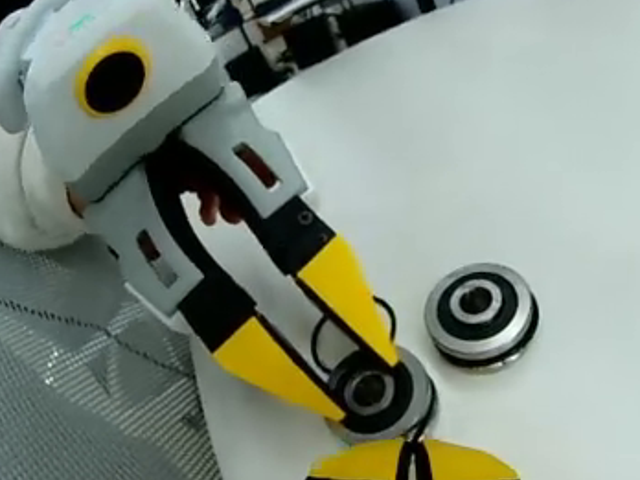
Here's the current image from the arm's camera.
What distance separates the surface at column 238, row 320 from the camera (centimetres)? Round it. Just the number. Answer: 13
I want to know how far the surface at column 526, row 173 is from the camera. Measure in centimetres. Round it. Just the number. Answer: 20
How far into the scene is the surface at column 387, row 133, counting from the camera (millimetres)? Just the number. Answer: 303
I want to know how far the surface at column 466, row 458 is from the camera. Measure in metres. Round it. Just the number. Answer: 0.08
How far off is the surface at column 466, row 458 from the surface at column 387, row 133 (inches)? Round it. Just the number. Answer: 10
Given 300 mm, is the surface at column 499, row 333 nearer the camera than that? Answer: yes
